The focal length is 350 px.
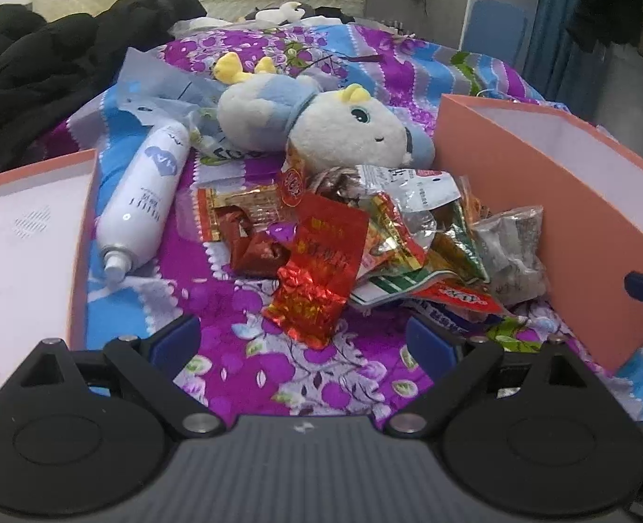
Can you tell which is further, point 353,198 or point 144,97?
point 144,97

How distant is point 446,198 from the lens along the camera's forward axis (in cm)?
28.1

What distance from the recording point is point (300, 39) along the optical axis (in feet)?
1.966

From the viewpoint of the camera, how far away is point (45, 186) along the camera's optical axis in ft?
1.100

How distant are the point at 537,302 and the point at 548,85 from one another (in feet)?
8.006

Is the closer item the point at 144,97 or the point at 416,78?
the point at 144,97

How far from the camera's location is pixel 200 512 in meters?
0.039

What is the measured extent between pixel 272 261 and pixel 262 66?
296mm

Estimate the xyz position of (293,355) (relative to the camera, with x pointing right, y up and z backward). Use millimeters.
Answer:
(-19, -64, -235)

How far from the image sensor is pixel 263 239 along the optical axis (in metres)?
0.282

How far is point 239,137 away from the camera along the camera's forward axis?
0.382m

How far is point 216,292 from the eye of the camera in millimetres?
251

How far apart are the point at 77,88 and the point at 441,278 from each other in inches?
23.62

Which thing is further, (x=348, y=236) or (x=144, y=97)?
(x=144, y=97)

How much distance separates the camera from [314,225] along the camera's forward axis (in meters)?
0.233

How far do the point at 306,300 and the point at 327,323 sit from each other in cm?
2.1

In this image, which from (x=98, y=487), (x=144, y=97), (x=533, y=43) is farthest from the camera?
(x=533, y=43)

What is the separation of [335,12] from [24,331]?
167.2 centimetres

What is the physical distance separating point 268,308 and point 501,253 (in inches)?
7.67

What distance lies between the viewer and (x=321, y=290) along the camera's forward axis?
0.235 metres

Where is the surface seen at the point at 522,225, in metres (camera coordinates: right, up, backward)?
(0.178, 0.029, -0.273)

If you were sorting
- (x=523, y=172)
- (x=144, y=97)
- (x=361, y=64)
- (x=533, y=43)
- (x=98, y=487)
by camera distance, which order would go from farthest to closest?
(x=533, y=43)
(x=361, y=64)
(x=144, y=97)
(x=523, y=172)
(x=98, y=487)

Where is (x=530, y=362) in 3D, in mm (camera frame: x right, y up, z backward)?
(61, -30, -86)
